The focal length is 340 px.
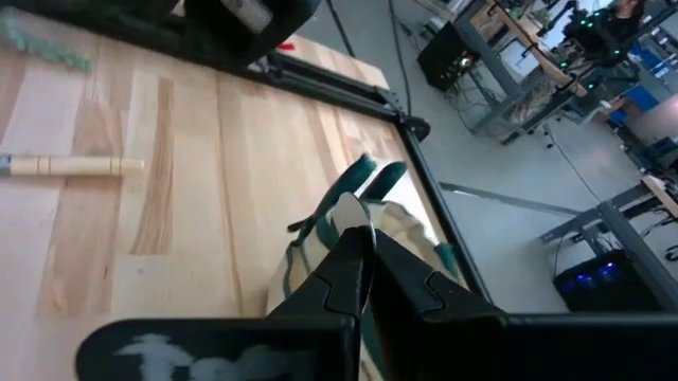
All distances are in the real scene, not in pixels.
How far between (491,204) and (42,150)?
2.76m

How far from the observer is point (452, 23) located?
3.32 meters

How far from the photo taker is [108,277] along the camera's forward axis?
269 millimetres

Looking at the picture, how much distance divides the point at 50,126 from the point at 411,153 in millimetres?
517

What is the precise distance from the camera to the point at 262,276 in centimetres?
34.2

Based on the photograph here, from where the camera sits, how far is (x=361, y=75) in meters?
0.72

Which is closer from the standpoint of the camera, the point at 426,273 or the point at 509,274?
the point at 426,273

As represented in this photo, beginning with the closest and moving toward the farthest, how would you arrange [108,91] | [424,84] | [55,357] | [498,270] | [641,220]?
1. [55,357]
2. [108,91]
3. [498,270]
4. [641,220]
5. [424,84]

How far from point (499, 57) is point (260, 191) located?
3.39 metres

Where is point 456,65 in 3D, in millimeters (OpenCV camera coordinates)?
(1134, -1174, 3288)

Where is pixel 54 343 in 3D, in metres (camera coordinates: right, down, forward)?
(-0.190, 0.105, 0.230)

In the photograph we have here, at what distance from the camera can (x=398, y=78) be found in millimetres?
3060

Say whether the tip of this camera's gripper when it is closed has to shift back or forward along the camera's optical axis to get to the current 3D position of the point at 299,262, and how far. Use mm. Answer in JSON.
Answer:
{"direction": "forward", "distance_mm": 127}

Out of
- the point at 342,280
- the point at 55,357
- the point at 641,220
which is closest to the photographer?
the point at 342,280

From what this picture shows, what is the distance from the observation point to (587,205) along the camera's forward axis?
12.907 feet

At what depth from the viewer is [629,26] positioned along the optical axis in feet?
9.06

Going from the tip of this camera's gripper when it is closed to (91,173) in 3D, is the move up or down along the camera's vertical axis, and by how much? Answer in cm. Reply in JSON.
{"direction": "up", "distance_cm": 3.2}

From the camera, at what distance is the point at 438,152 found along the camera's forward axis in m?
2.65

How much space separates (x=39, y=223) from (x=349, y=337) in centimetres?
32.2

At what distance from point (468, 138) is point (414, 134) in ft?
8.95

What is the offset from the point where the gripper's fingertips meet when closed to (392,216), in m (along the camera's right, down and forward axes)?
(0.034, 0.004, 0.168)

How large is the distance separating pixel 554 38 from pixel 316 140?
3.48 meters

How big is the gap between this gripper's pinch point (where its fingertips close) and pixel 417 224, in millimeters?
178

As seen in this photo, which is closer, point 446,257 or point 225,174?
point 446,257

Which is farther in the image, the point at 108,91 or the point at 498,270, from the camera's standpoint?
the point at 498,270

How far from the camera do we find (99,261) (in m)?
0.27

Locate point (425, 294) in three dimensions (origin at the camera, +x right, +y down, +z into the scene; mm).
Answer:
(17, 20, 65)
